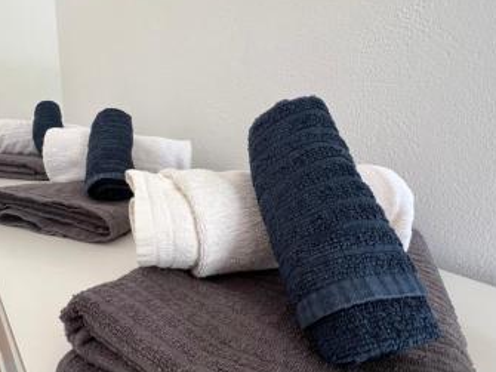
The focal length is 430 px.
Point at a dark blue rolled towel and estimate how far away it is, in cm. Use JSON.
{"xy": [335, 239], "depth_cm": 41.9}
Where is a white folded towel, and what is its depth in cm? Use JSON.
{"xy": [227, 218], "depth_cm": 53.3}
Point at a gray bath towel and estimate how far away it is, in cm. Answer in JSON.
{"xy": [52, 211], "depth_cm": 75.5}
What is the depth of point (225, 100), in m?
1.035
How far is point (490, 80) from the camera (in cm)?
62.1
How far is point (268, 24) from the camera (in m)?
0.901
